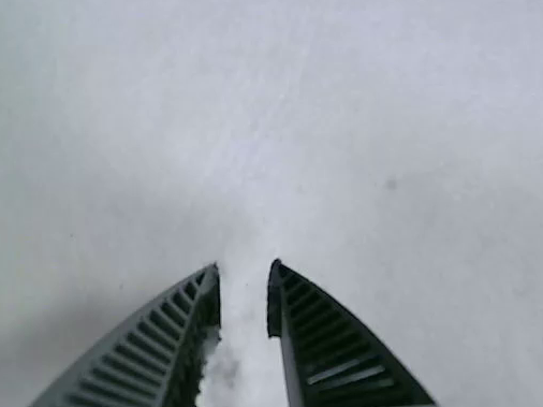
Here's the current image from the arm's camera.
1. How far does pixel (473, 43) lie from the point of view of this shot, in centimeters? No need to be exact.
21 cm
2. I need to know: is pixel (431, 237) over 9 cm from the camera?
yes
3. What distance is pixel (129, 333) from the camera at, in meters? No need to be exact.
0.10 m
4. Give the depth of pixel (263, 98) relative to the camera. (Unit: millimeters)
182 mm
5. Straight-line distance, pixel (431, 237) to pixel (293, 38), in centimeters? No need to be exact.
9 cm
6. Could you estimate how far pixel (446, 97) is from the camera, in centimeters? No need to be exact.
20 cm
